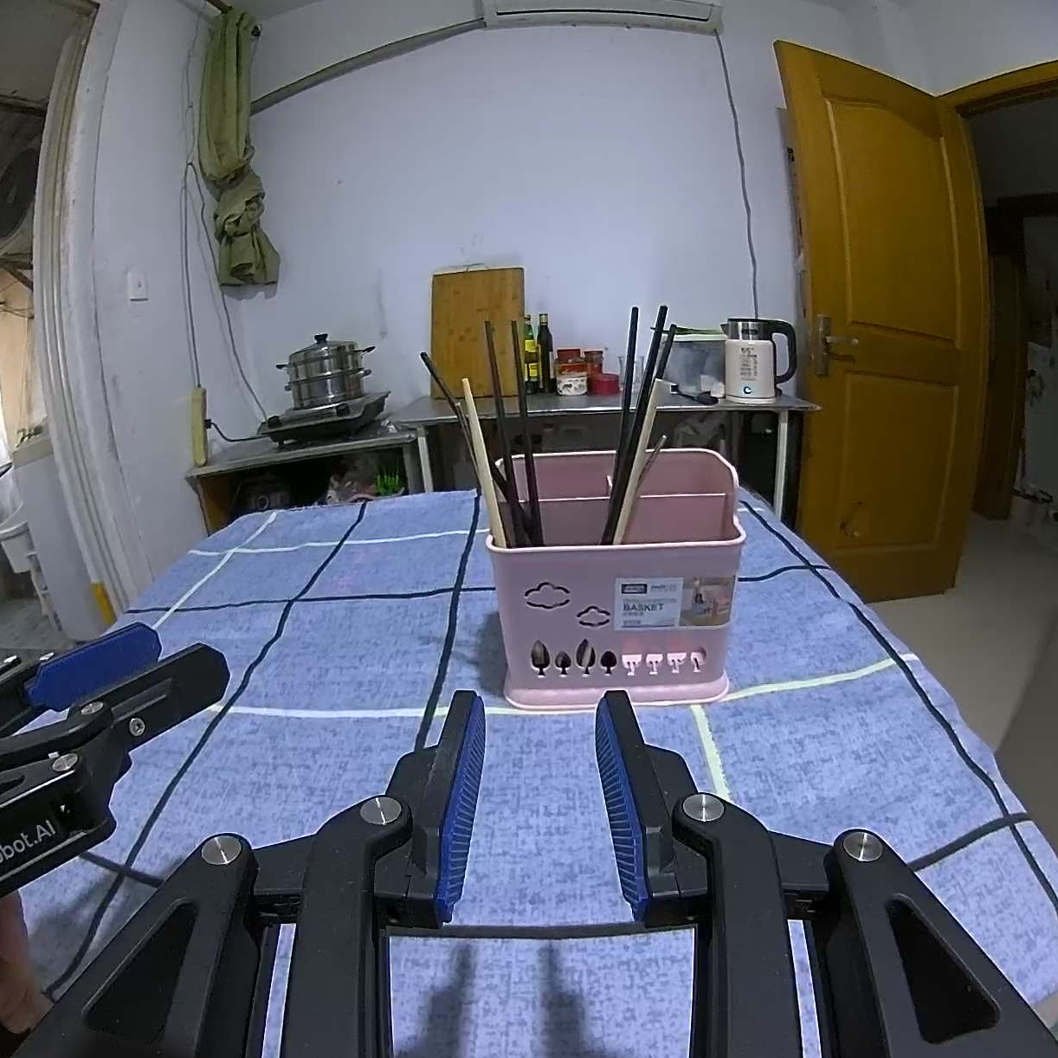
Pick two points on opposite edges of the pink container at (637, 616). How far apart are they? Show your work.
True size: about 13.6 cm
Opposite edges: (495, 584), (736, 573)
Apparent size = sqrt((736 - 495)^2 + (584 - 573)^2) = 241 px
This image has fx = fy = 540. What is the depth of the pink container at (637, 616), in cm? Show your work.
Distance = focal length * true size / apparent size = 540 * 13.6 / 241 = 30.5 cm
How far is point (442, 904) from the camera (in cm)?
6.6
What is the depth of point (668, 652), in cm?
31.2
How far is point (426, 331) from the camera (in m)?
1.64
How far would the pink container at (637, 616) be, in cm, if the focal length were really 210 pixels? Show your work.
Distance = focal length * true size / apparent size = 210 * 13.6 / 241 = 11.9 cm
